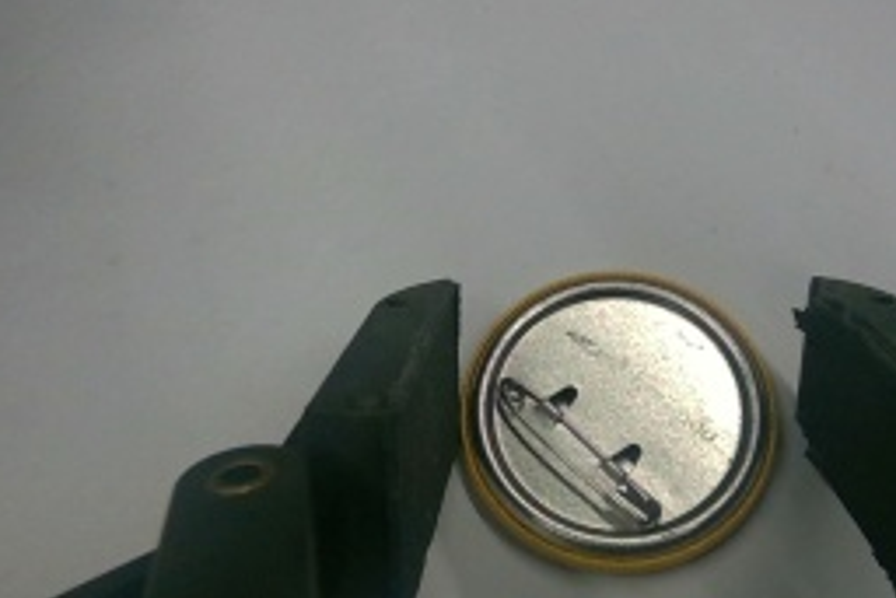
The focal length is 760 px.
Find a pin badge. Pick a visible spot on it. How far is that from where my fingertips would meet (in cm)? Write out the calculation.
Where the fingertips would meet: pixel (622, 337), depth: about 11.2 cm
Pin badge: pixel (621, 421), depth: about 10.7 cm
Ahead = object depth - fingertip depth = 10.7 - 11.2 = -0.5 cm
Right of the fingertips: about -0.1 cm
Down from the fingertips: about 1.1 cm
Distance = sqrt(ahead^2 + right^2 + down^2) = sqrt((-0.5)^2 + (-0.1)^2 + 1.1^2) = 1.2 cm
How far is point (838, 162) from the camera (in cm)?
13.2
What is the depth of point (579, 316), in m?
0.114
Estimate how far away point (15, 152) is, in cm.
13.7
